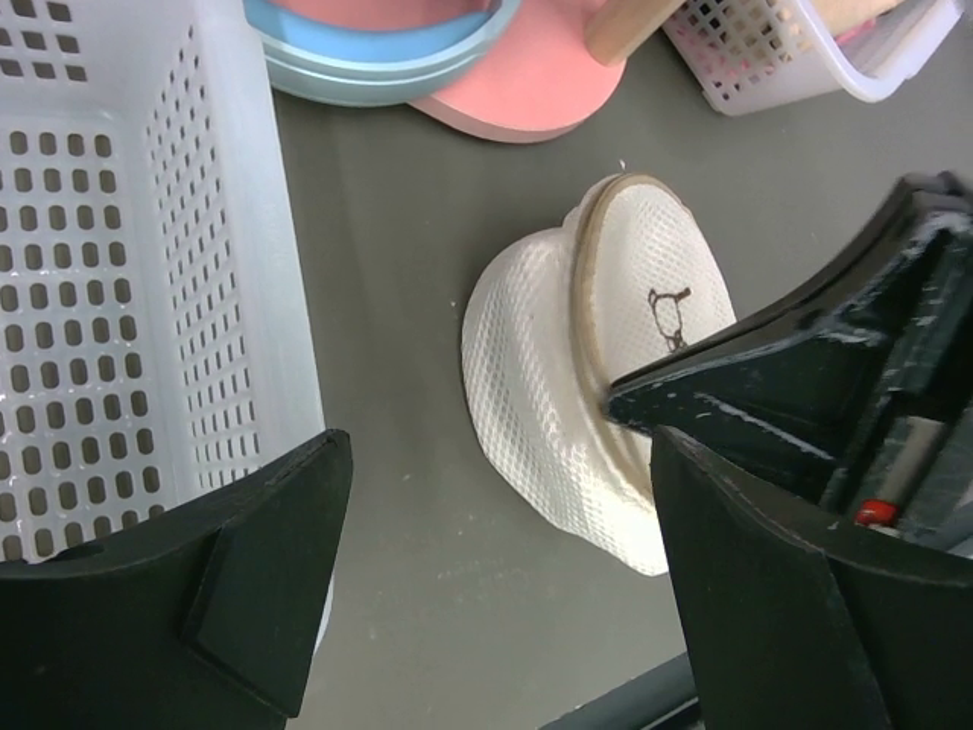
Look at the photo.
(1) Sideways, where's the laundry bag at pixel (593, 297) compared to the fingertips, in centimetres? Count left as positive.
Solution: -3.8
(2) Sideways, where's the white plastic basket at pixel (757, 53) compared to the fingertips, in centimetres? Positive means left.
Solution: -15.8
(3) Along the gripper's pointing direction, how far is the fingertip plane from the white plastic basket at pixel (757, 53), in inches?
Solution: 11.8
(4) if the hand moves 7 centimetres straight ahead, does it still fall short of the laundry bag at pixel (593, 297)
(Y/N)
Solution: Y.
